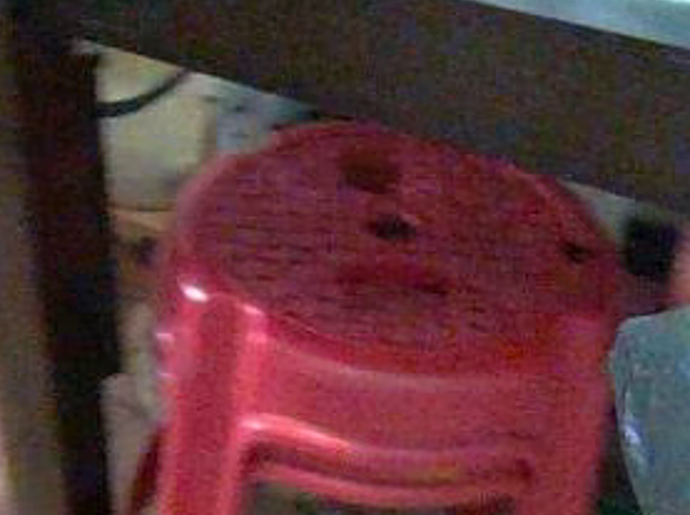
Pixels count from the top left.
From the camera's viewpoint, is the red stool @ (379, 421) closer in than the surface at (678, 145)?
No.

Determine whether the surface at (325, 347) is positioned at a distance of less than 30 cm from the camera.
No.

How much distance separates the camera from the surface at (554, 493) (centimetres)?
61.5 cm.

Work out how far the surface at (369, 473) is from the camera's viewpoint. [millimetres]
561 mm.

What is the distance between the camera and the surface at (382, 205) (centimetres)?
66.3 cm.

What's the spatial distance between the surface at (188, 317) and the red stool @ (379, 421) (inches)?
5.0 in.

